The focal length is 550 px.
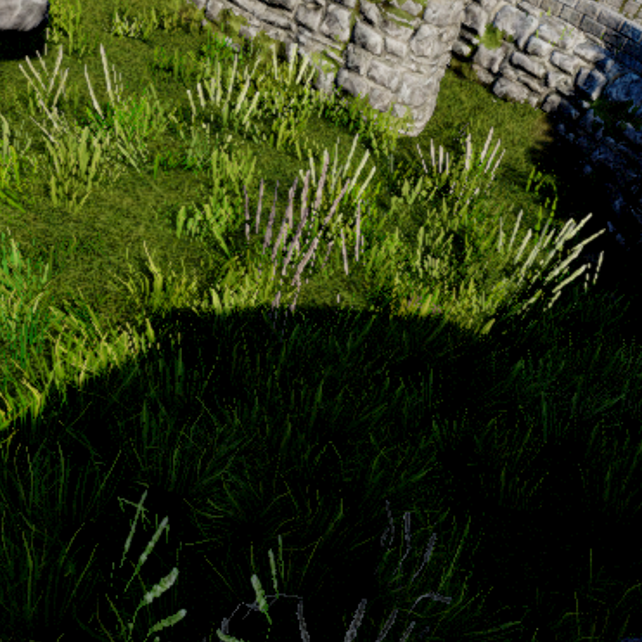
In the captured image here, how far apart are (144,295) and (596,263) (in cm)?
543

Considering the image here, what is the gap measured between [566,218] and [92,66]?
655 centimetres

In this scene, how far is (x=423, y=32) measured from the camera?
7884 millimetres

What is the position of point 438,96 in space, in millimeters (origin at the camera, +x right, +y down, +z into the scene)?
(2002, -3749, 8958)

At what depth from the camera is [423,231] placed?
621 centimetres

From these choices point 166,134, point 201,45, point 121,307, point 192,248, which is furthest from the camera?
point 201,45

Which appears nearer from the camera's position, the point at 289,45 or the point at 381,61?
the point at 381,61

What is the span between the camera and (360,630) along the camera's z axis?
3.16 m

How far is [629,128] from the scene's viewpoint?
688 centimetres

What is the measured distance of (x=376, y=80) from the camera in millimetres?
8364

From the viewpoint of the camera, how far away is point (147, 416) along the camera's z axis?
362 cm

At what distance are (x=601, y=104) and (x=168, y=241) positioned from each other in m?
6.22

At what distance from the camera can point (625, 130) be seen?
6.93 meters

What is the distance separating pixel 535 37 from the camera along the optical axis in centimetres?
799

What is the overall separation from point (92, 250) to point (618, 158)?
6.52 metres

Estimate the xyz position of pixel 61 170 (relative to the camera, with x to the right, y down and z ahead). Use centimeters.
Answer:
(-223, -134, 535)

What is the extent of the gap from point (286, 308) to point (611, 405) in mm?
3041

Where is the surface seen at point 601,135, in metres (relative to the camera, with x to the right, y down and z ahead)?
(4.03, -2.66, 7.34)

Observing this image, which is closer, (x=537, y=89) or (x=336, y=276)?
(x=336, y=276)

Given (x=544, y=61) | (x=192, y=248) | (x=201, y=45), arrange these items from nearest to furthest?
(x=192, y=248) → (x=544, y=61) → (x=201, y=45)

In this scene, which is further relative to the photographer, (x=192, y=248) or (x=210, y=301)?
(x=192, y=248)

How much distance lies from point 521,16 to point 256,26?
166 inches

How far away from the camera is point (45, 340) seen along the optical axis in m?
4.23
